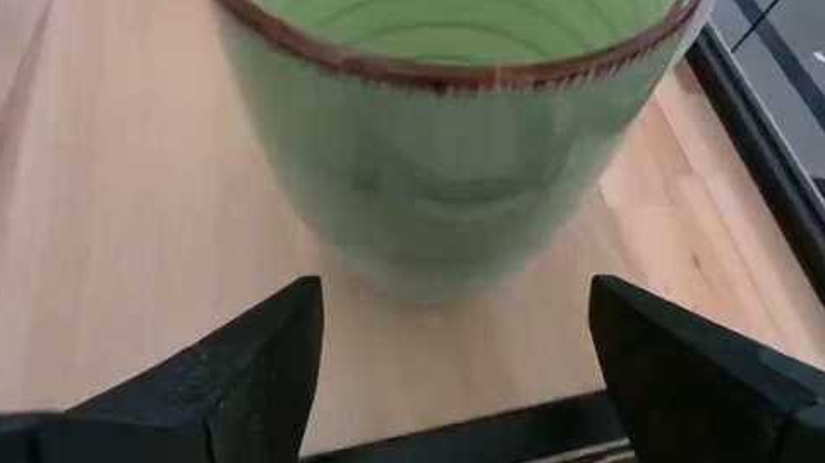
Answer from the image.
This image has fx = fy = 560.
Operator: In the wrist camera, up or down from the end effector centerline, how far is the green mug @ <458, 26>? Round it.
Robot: You need 2 inches up.
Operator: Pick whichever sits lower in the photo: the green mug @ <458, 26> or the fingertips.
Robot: In the photo, the fingertips appear lower than the green mug @ <458, 26>.
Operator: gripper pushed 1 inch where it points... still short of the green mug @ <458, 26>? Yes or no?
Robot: Yes
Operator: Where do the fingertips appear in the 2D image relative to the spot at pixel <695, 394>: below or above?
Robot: In the 2D image, the fingertips are above the spot at pixel <695, 394>.
